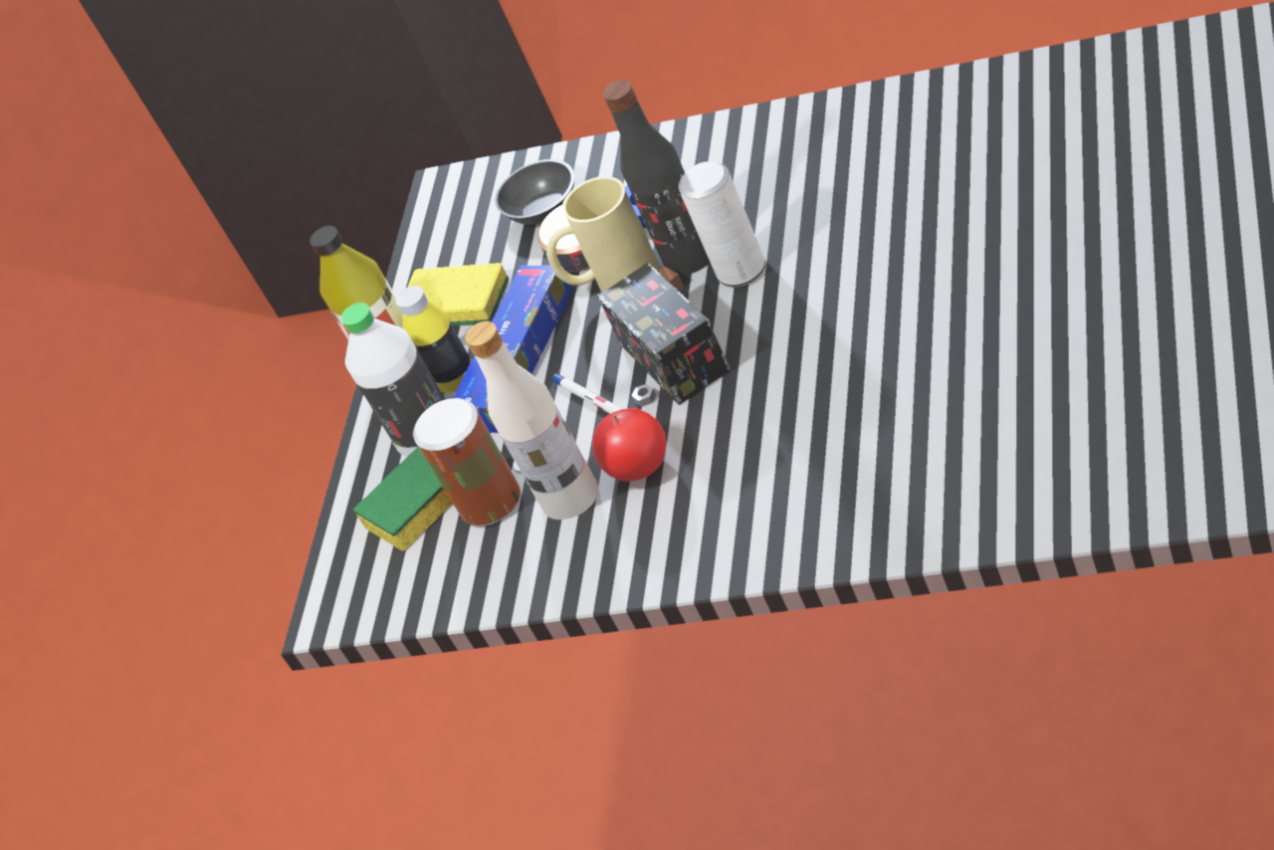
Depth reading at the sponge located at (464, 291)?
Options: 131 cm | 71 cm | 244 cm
244 cm
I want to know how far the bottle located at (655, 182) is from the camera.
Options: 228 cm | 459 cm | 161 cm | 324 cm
228 cm
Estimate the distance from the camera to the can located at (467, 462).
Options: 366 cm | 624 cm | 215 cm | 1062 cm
215 cm
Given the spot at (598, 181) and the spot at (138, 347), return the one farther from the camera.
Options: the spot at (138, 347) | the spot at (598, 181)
the spot at (138, 347)
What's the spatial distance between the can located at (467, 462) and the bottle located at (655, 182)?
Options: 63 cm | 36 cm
36 cm
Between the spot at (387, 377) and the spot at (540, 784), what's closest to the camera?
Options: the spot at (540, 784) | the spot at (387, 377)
the spot at (387, 377)
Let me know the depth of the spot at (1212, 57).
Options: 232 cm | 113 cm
232 cm
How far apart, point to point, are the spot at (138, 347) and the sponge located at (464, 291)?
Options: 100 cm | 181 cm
181 cm
